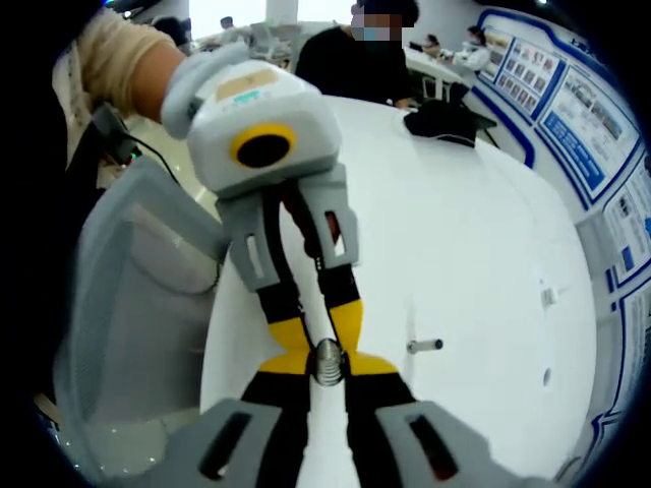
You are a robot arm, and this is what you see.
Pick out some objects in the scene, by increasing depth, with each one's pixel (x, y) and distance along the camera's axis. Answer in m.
small metal cylinder: [328, 371]; 0.104 m
small metal cylinder: [413, 347]; 0.213 m

